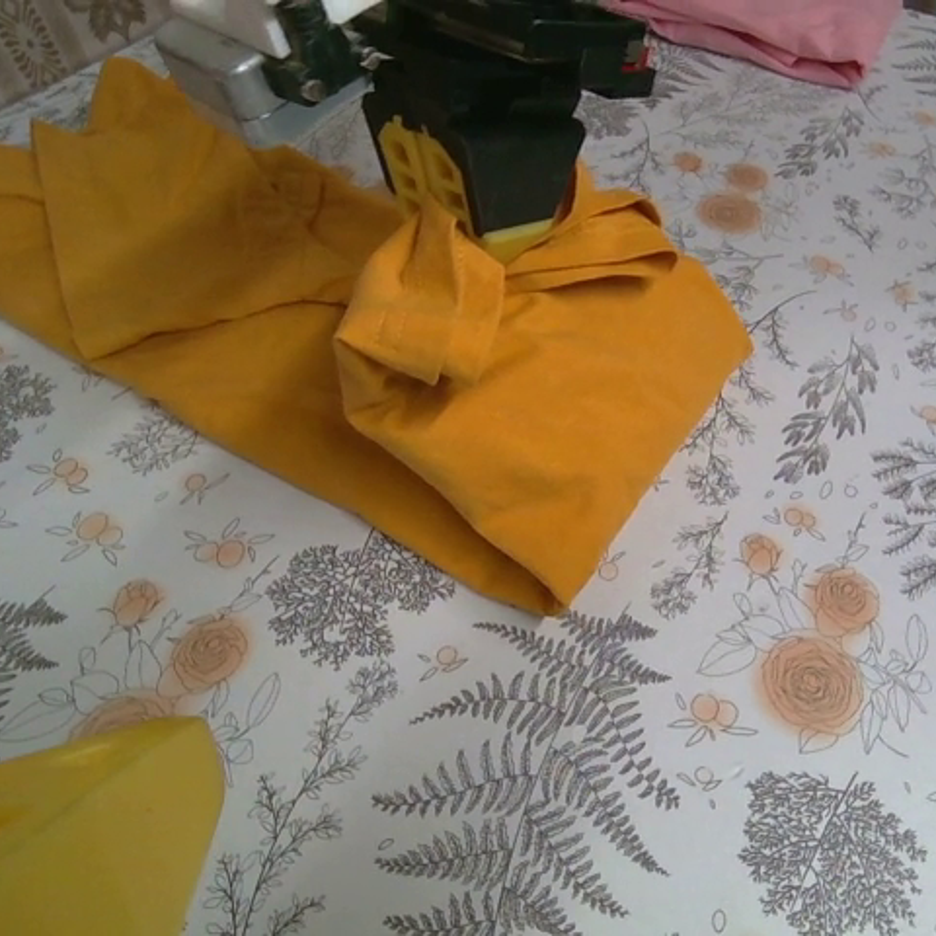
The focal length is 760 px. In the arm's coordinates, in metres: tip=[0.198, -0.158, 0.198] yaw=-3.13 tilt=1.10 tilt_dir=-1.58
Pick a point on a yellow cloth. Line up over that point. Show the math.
Yellow cloth: at (468, 400)
Where the gripper would land: (578, 928)
Offset right in the picture ≈ -0.039 m
Offset up in the picture ≈ 0.155 m
Picture right, in the arm's axes = (cos(yaw), sin(yaw)) = (cos(-3.13), sin(-3.13)) = (-1.000, -0.012)
Picture up, in the arm's axes = (-sin(yaw), cos(yaw)) = (0.012, -1.000)
Move = offset right × picture right + offset up × picture up = -0.039 × (-1.000, -0.012) + 0.155 × (0.012, -1.000) = (0.041, -0.155) m
Goal = tip + move = (0.198, -0.158) + (0.041, -0.155) = (0.239, -0.313) m
Length of the move = √(0.041² + (-0.155)²) = 0.160 m
Already lined up (within 0.02 m)? 0.160 ≥ 0.02, so no
